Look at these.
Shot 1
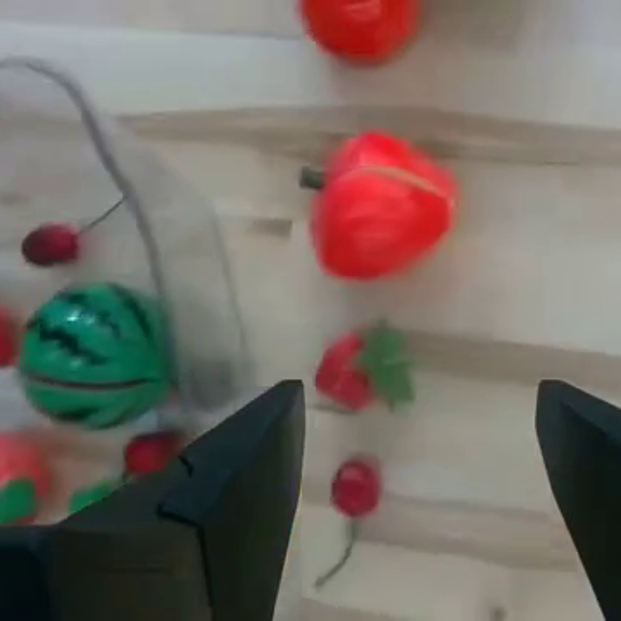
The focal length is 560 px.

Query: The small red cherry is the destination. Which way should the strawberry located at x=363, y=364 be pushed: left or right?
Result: left
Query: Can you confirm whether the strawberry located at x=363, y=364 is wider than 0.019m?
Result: yes
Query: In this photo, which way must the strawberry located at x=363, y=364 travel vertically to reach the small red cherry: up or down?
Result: up
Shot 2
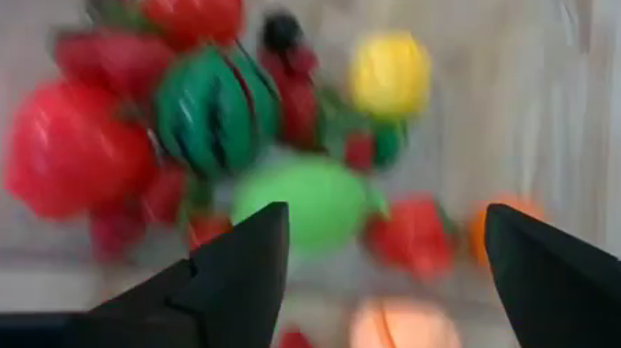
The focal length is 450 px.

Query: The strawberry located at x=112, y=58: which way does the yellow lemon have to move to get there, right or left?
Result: left
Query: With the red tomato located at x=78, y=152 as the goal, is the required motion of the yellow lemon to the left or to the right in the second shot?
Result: left
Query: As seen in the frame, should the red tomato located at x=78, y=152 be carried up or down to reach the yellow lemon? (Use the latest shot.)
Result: up
